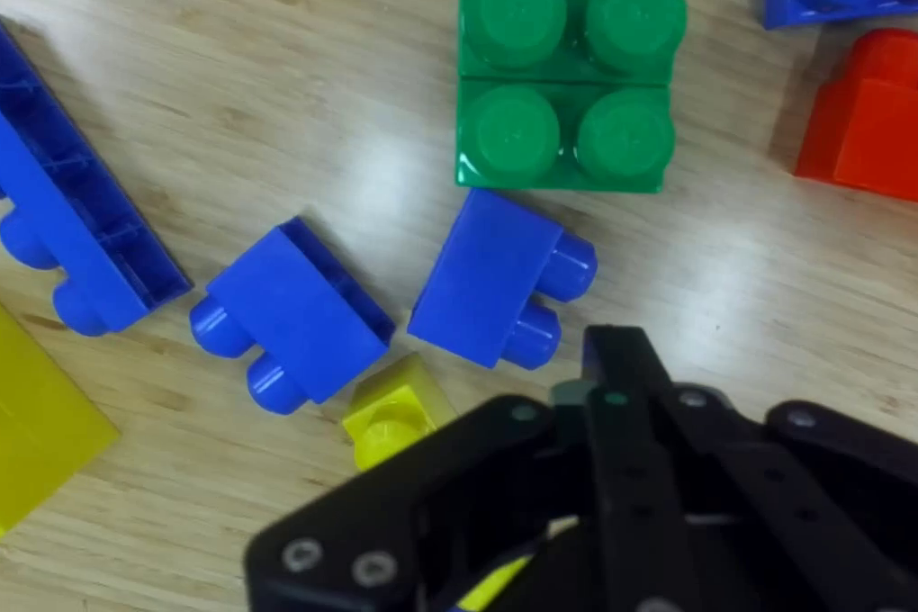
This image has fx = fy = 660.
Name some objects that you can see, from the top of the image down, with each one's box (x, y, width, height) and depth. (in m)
green toy block: [456, 80, 219, 113], 0.173 m
blue toy block: [408, 189, 189, 181], 0.247 m
blue toy block: [190, 218, 205, 196], 0.253 m
yellow toy block: [342, 354, 113, 117], 0.250 m

